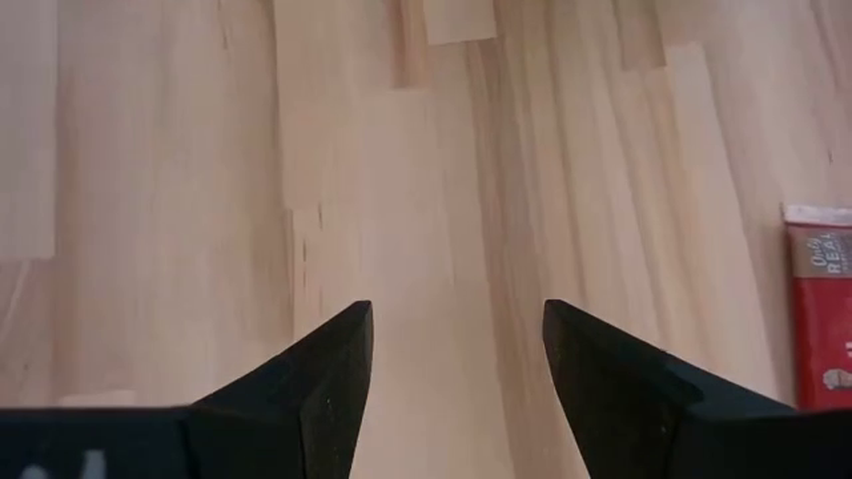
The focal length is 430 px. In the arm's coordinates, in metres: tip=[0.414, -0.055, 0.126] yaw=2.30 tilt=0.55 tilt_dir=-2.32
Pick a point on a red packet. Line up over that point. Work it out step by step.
Red packet: pixel (818, 225)
Where the gripper would land: (456, 320)
Gap right in the image ≈ 0.193 m
Gap up in the image ≈ 0.050 m
Image right, in the arm's axes = (cos(yaw), sin(yaw)) = (cos(2.30), sin(2.30)) = (-0.666, 0.746)
Image up, in the arm's axes = (-sin(yaw), cos(yaw)) = (-0.746, -0.666)
Move = gap right · image right + gap up · image up = 0.193 · (-0.666, 0.746) + 0.050 · (-0.746, -0.666) = (-0.166, 0.111) m
Target = tip + move = (0.414, -0.055) + (-0.166, 0.111) = (0.248, 0.056) m
Length of the move = √((-0.166)² + 0.111²) = 0.200 m
Lined up before moving (within 0.02 m)? 0.200 ≥ 0.02, so no
